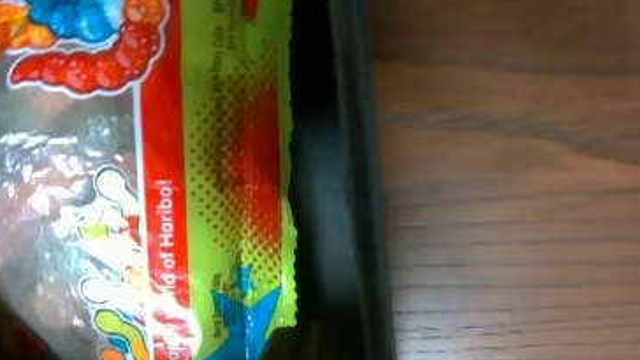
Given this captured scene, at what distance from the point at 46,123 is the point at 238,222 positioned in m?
0.041

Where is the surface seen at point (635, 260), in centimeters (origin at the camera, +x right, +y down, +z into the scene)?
(7.8, 2.0, 14.4)

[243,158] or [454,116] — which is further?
[454,116]

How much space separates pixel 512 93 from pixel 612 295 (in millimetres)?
58

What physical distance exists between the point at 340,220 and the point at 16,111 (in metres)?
0.070

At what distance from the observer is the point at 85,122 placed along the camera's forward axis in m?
0.105

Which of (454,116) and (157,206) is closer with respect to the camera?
(157,206)

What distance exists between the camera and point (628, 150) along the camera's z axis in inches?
5.40

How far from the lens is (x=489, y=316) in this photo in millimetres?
150

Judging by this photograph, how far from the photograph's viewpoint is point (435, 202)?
0.143 m

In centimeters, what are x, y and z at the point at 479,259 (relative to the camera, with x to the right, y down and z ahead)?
(4.0, 2.0, 14.6)

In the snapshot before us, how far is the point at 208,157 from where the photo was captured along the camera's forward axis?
0.106m

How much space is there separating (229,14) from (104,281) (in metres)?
0.057

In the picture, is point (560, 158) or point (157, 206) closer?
point (157, 206)

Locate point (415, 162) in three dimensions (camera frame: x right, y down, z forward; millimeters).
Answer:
(23, -4, 141)

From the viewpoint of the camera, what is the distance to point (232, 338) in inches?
4.51

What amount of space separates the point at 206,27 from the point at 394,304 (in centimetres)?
8.7

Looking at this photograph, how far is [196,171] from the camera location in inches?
4.18

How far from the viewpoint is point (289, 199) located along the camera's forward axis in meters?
0.112

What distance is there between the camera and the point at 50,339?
0.117 m
